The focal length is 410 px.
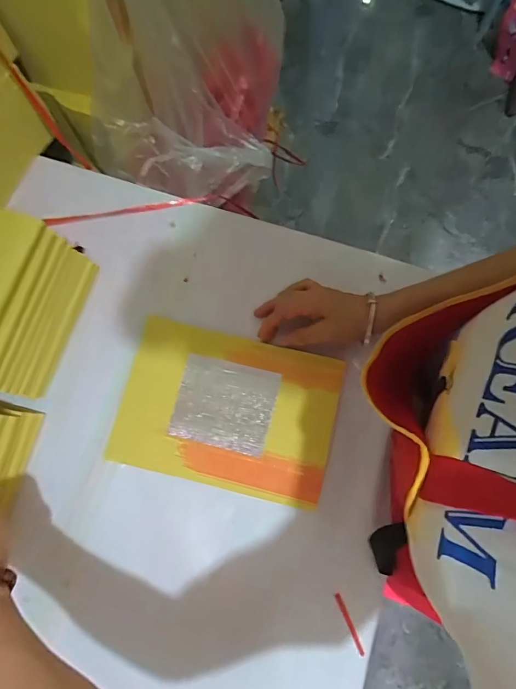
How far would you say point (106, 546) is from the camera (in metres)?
0.431

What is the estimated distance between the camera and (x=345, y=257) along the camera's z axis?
493mm

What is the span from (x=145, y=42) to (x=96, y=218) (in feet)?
0.703

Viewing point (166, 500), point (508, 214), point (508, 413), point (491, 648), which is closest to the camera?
point (491, 648)

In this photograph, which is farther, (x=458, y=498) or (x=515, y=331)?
(x=515, y=331)

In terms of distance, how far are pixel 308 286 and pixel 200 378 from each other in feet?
0.524

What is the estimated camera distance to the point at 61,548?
41.9cm

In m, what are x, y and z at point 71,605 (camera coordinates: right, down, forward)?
(-0.183, 0.256, 0.404)

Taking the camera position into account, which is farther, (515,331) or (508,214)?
(508,214)

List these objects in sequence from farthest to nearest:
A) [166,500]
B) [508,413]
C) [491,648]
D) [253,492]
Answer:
[166,500] > [253,492] > [508,413] > [491,648]

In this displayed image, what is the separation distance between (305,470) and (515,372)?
0.857ft

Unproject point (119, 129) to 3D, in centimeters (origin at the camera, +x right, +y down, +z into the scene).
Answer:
(-17.7, -27.4, 52.5)

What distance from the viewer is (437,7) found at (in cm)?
171.2

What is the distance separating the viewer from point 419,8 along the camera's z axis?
5.435ft

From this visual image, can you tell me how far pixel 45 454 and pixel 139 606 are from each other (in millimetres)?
186

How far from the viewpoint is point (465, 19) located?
174.4 cm

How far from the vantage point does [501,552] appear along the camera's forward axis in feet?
0.570

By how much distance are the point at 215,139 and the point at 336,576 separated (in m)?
0.562

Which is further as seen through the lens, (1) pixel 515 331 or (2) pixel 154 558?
(2) pixel 154 558

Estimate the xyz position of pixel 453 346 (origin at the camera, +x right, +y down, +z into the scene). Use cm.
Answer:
(12.3, 0.1, 25.8)

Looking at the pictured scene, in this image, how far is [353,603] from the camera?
1.349ft

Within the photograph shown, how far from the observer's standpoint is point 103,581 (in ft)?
1.359

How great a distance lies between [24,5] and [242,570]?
61.7cm
